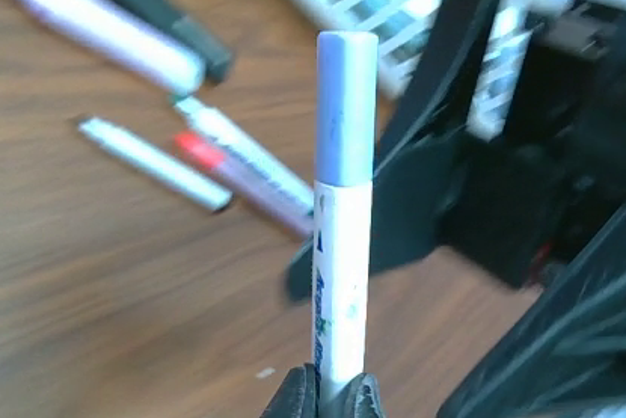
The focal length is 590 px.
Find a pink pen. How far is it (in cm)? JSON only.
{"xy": [56, 0], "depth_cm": 27.8}
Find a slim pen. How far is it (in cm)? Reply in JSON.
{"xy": [112, 138], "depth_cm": 28.7}
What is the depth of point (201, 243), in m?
0.31
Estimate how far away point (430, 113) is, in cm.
19.0
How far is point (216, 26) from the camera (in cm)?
37.2
